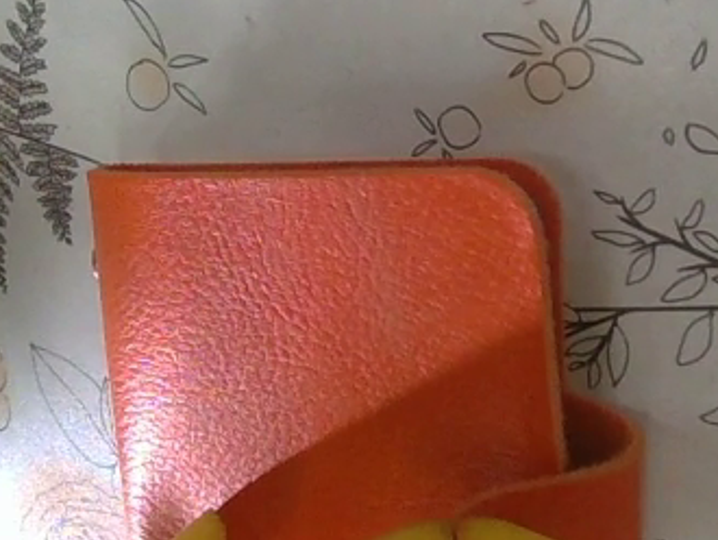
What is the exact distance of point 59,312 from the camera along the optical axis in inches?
6.00

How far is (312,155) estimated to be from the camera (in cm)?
12.1

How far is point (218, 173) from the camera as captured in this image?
0.366 feet

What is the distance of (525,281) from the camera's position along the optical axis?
3.60 inches

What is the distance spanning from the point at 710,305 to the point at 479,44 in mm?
43

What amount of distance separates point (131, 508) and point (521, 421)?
0.069 m

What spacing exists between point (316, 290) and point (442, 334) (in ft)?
0.057

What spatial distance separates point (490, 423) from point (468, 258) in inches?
0.78

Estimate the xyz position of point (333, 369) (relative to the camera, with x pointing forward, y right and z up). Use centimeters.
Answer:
(10.8, -0.3, -1.2)

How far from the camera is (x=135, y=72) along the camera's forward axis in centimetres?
13.4

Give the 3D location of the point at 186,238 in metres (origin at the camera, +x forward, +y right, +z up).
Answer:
(0.115, -0.023, 0.004)

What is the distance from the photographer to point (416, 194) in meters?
0.095

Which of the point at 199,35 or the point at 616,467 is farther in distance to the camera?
the point at 199,35

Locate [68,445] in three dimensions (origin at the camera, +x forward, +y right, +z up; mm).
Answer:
(158, -51, -31)

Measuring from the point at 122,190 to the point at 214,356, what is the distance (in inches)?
1.02

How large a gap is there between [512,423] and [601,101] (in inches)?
1.55

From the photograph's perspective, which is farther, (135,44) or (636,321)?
(135,44)

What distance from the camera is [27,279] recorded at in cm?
15.5

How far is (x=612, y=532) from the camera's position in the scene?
9.6 centimetres

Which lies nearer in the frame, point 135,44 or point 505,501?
point 505,501

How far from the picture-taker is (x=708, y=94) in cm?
9.3
